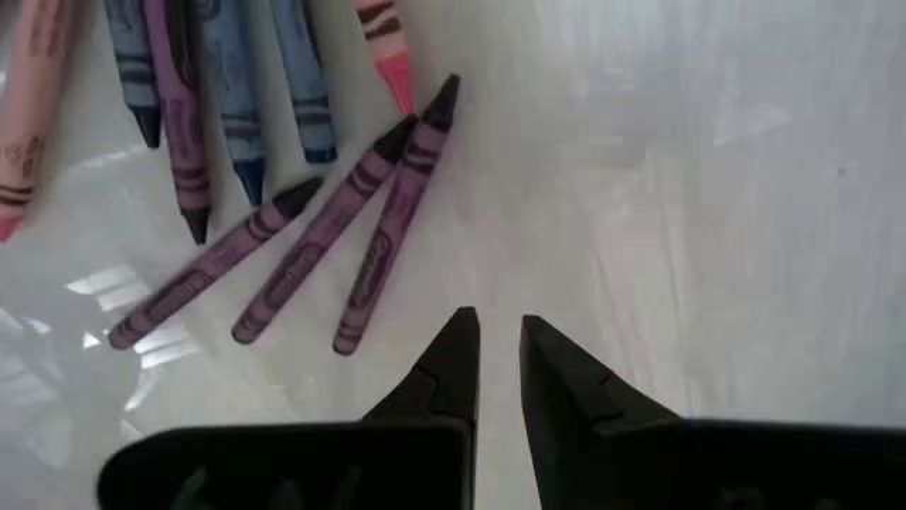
Treated as a south-up map, would the purple crayon seen at column 269, row 220 lie to the south of the dark blue crayon seen at column 221, row 34?
no

If the pink crayon seen at column 17, row 128 were mistakenly moved to exactly where the purple crayon seen at column 269, row 220 is, would it shift to the right or left?
right

If the pink crayon seen at column 17, row 128 were turned to face the dark blue crayon seen at column 221, row 34, would it be facing to the right or left in the photo?
right

Sideways bump of the purple crayon seen at column 269, row 220 with the gripper: trailing edge is right or left, camera view?
right

Suppose you tipped the photo onto its side so its top edge faced right. Which of the purple crayon seen at column 269, row 220 or the dark blue crayon seen at column 221, row 34 would sit nearer the right edge?
the dark blue crayon

Is the left half of the image free of the dark blue crayon seen at column 221, row 34?
no

